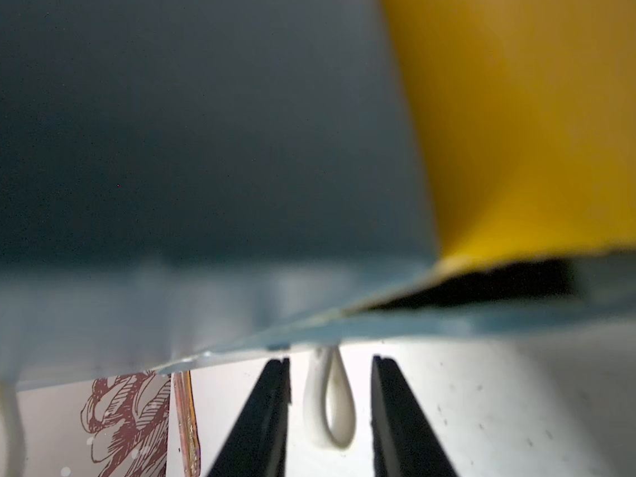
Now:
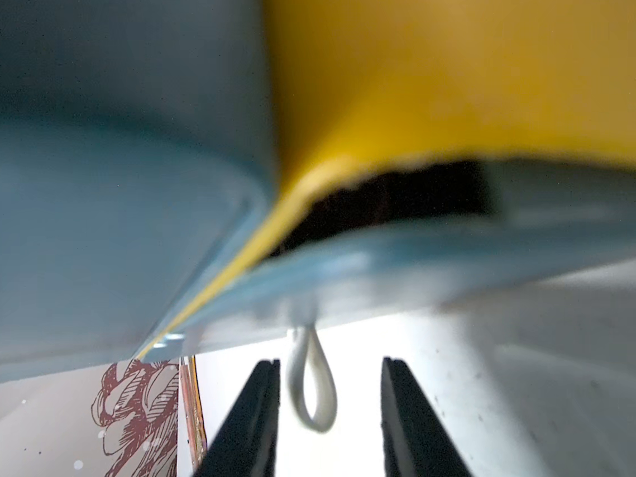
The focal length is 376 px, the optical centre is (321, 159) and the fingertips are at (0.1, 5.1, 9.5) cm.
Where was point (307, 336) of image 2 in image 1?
[331, 353]
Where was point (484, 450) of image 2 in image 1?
[483, 456]
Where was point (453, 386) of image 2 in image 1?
[455, 397]
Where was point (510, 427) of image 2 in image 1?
[508, 434]
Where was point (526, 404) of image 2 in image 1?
[524, 414]
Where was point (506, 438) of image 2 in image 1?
[504, 444]
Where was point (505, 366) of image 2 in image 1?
[506, 380]
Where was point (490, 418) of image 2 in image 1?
[490, 426]
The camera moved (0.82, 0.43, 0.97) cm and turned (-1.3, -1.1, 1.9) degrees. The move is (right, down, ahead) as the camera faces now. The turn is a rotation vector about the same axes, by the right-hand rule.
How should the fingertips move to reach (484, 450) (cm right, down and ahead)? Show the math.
Match in image 1: (483, 456)
Lens distortion: small
With the camera's turn undone = (483, 456) rotated by (1.3, 1.1, -1.9) degrees = (498, 439)
Disparity in x = 498 − 484 = 14 px
Pixels from centre = 498 − 321 = 177 px
Depth = (focal length × move right − pixels from centre × move ahead) / disparity = (376 × 0.82 − 177 × 0.97) / 14 = (308.32 − 171.69) / 14 = 136.63 / 14 = 9.8 cm
Right of the camera ≈ 4.2 cm
Down from the camera ≈ 7.1 cm
From the fingertips = (right, down, depth) − fingertips = (4.2, 7.1, 9.8) − (0.1, 5.1, 9.5) = (4.1, 2.0, 0.3) cm
Between the fingers? no
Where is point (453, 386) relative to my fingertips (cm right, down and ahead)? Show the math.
Match in image 1: (455, 397)
Lens distortion: small
With the camera's turn undone = (455, 397) rotated by (1.3, 1.1, -1.9) degrees = (469, 382)
Disparity in x = 469 − 453 = 16 px
Pixels from centre = 469 − 321 = 148 px
Depth = (focal length × move right − pixels from centre × move ahead) / disparity = (376 × 0.82 − 148 × 0.97) / 16 = (308.32 − 143.56) / 16 = 164.76 / 16 = 10.3 cm
Right of the camera ≈ 3.6 cm
Down from the camera ≈ 5.9 cm
From the fingertips = (right, down, depth) − fingertips = (3.6, 5.9, 10.3) − (0.1, 5.1, 9.5) = (3.5, 0.8, 0.8) cm
Between the fingers? maybe
